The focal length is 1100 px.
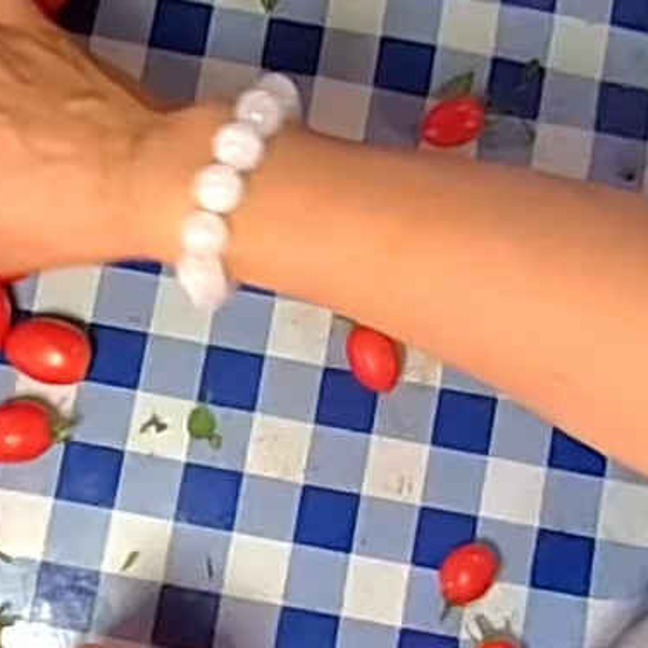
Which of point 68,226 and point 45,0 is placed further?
point 45,0

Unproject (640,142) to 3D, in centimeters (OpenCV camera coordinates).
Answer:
(13.6, -7.8, 49.7)

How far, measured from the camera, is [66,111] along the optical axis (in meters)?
0.36

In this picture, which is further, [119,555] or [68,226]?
[119,555]

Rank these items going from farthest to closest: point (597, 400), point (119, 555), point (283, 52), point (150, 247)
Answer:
point (283, 52), point (119, 555), point (150, 247), point (597, 400)

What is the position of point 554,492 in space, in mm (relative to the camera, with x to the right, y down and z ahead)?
(94, 70, 465)

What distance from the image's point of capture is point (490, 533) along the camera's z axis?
1.499 ft

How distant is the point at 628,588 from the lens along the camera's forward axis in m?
0.46

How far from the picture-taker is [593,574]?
0.46 metres

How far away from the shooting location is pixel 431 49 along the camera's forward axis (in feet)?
1.61

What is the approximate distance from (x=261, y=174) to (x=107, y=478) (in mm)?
168

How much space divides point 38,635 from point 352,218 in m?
0.22

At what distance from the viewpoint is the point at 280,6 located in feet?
1.60

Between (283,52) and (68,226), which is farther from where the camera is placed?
(283,52)

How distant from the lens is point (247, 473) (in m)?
0.45

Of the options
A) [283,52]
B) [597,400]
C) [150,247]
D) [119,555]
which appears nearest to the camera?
[597,400]

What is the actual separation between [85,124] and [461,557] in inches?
8.77

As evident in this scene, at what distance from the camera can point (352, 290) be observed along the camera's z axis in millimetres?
327

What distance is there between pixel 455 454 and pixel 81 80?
21.3 cm

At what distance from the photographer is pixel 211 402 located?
0.45m

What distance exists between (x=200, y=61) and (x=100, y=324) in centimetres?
12.3

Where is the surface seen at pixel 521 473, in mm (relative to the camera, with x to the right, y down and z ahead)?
(80, 62, 462)

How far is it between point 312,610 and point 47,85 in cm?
22.8
